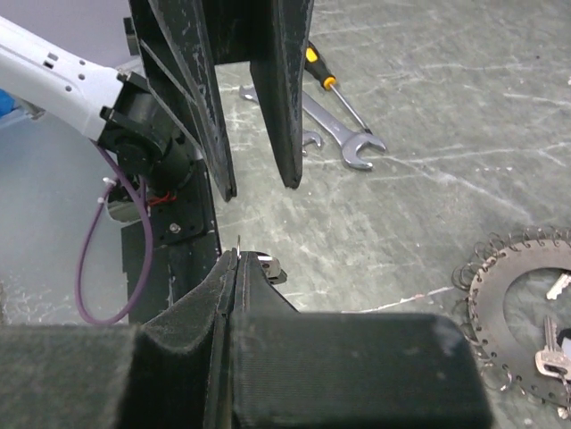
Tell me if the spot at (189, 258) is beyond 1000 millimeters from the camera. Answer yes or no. no
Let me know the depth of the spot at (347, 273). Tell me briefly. Depth: 403 millimeters.
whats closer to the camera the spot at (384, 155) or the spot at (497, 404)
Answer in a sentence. The spot at (497, 404) is in front.
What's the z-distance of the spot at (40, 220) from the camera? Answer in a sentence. The depth is 536 millimeters.
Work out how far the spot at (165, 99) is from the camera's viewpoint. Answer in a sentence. I'd say 182 millimeters.
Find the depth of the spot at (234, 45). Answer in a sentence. It's roughly 186 millimeters from the lens.
